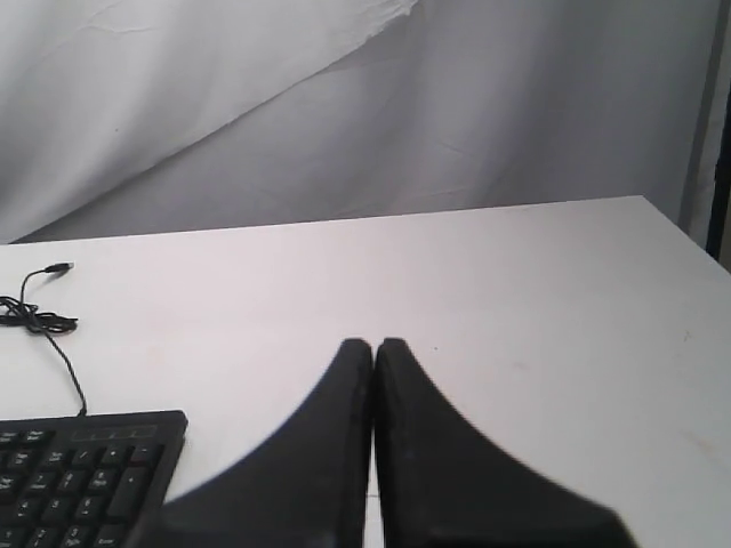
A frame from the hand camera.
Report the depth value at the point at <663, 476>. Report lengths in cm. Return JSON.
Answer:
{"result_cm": 33.5}
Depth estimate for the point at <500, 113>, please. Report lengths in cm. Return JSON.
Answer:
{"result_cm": 90.9}
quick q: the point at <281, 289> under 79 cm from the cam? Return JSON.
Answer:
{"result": true}
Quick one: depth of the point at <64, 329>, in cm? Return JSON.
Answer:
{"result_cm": 52.9}
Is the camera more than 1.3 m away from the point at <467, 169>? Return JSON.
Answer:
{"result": false}
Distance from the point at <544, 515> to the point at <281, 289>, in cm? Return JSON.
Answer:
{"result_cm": 51.9}
